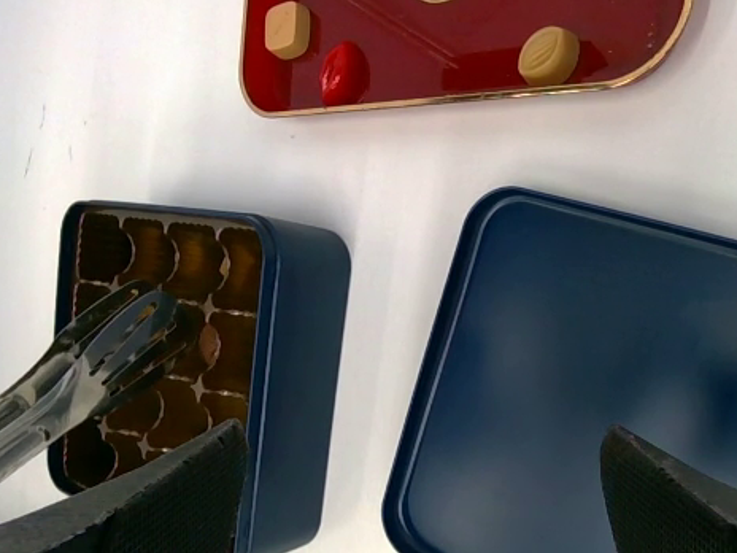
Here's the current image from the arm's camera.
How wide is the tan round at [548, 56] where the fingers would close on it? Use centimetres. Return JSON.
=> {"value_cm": 2.4}
